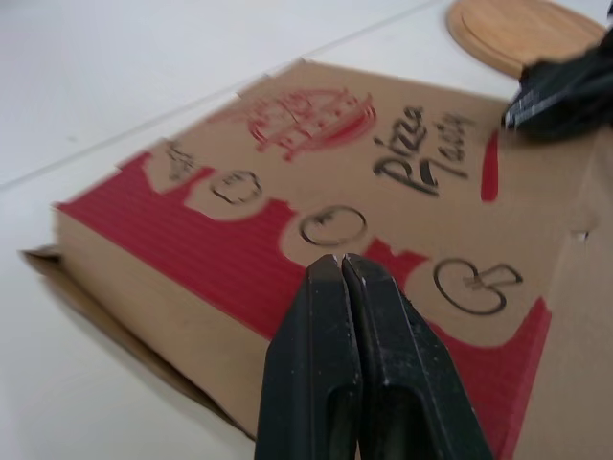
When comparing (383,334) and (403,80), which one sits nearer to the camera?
(383,334)

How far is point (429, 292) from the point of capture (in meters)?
0.109

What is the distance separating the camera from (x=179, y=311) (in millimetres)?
122

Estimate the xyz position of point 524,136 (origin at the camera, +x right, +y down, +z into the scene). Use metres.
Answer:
(0.099, -0.043, 0.172)

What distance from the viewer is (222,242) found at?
13.3cm

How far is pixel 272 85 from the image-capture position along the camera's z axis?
0.234 metres

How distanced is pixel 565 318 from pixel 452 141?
0.317 ft

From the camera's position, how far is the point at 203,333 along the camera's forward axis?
0.117m

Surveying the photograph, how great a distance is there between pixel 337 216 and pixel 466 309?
5.5 cm

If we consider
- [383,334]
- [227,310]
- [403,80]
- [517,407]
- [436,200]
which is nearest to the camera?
[383,334]

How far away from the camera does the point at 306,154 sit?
6.79 inches

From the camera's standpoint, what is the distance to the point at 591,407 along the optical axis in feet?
0.290

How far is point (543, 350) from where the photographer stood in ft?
0.311

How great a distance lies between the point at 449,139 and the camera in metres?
0.174

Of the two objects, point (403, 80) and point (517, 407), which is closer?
point (517, 407)

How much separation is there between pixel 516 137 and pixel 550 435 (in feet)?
0.432

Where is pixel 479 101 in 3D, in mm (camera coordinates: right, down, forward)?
(91, -69, 201)

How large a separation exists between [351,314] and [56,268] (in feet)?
0.498

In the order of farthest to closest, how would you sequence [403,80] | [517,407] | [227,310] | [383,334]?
[403,80] > [227,310] > [517,407] > [383,334]

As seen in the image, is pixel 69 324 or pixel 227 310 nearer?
pixel 227 310

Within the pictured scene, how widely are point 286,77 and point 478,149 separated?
0.133 metres

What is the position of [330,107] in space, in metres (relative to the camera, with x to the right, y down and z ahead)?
(0.012, -0.067, 0.207)
